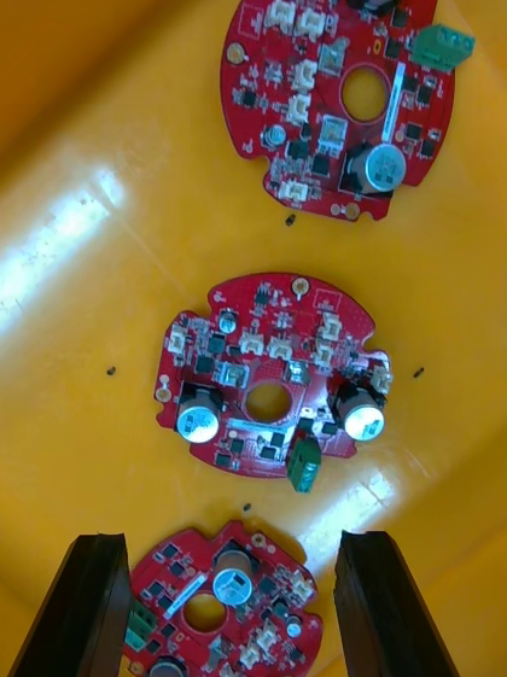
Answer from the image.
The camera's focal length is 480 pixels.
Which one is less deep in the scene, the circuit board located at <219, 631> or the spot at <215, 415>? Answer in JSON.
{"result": "spot at <215, 415>"}
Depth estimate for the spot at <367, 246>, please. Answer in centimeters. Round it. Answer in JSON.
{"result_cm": 19}
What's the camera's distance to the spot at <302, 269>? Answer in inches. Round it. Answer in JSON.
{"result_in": 8}
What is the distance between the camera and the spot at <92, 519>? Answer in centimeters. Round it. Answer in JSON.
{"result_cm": 21}
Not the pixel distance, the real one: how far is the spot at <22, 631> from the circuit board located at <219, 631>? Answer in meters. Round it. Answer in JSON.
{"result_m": 0.09}
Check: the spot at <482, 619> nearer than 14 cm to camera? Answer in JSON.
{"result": false}
